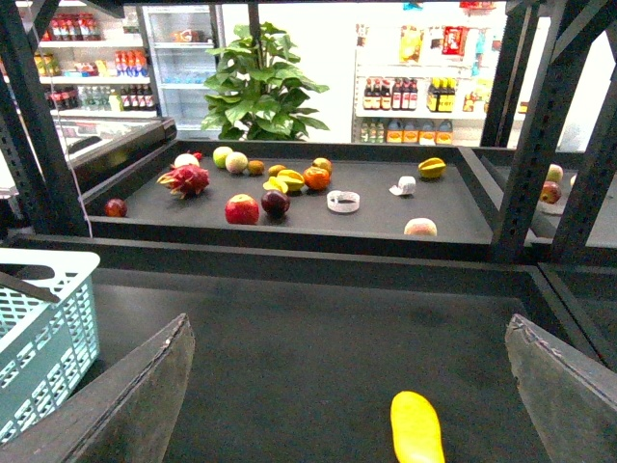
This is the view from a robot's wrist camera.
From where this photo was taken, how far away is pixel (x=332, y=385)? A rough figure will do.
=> Approx. 0.62 m
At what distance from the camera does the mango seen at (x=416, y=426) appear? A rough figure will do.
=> Approx. 0.51 m
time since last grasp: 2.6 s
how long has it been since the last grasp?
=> it's been 2.6 s since the last grasp.
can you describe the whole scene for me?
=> it looks like a store display with dark shelves, where a bunch of colorful fruit is spread out on the upper level and a single yellow item sits on the lower one. there's a pale basket on the left and two gripper fingers poking in from the bottom corners. behind it all are a leafy green plant and brightly lit shelves of bottles and packaged goods.
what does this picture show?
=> a robot gripper's view of dark store shelves with assorted fruit on them, with a plant and shelves of drinks in the background.
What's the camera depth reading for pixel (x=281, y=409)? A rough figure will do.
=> Approx. 0.58 m
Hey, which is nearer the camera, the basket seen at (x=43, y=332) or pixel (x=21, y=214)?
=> The basket seen at (x=43, y=332)
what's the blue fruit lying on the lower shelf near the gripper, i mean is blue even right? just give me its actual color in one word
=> yellow
